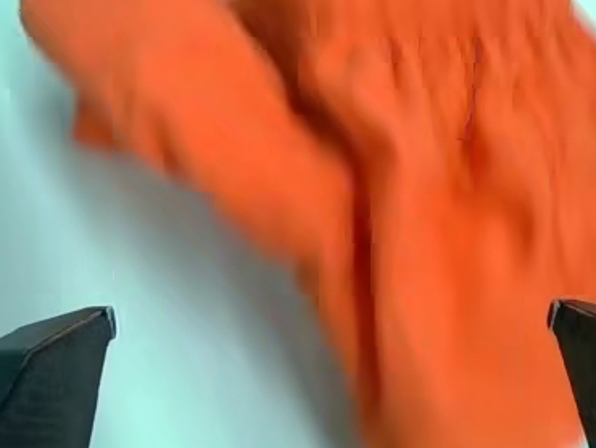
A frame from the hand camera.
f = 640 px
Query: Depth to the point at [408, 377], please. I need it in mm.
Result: about 135mm
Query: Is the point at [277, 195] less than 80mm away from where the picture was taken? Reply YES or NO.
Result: NO
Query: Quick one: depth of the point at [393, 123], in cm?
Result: about 14.9cm
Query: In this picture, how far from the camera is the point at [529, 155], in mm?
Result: about 176mm
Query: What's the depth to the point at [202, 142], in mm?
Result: about 139mm
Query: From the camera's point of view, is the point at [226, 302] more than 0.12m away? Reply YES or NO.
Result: YES
